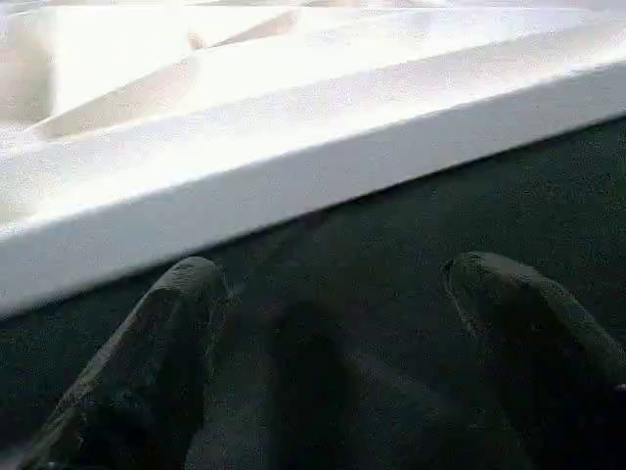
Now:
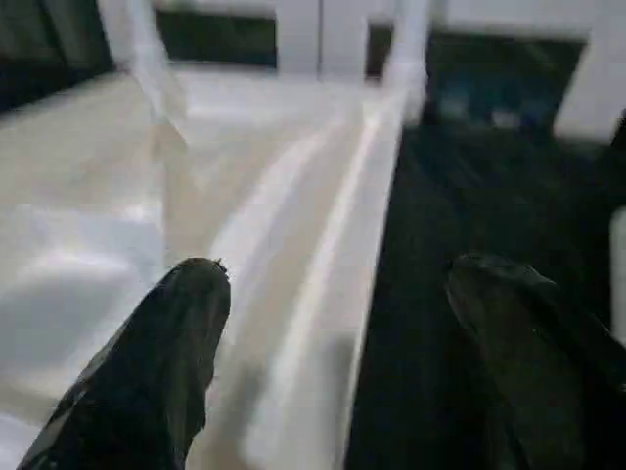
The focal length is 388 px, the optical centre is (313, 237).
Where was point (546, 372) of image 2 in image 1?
on the gripper
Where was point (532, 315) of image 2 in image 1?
on the gripper
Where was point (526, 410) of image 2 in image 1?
on the gripper
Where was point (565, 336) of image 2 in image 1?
on the gripper
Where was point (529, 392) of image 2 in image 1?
on the gripper
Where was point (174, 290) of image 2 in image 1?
on the gripper
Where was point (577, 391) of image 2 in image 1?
on the gripper
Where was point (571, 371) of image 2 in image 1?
on the gripper
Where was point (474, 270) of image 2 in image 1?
on the gripper
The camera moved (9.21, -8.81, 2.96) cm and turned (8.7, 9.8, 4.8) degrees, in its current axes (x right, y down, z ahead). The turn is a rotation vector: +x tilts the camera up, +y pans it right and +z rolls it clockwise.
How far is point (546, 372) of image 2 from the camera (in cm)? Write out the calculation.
Match in image 1: it moves with the camera, so can't triangulate
Depth by eye ≈ 7.5 cm
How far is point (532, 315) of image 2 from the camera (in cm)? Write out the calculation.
Match in image 1: it moves with the camera, so can't triangulate
Depth by eye ≈ 7.7 cm
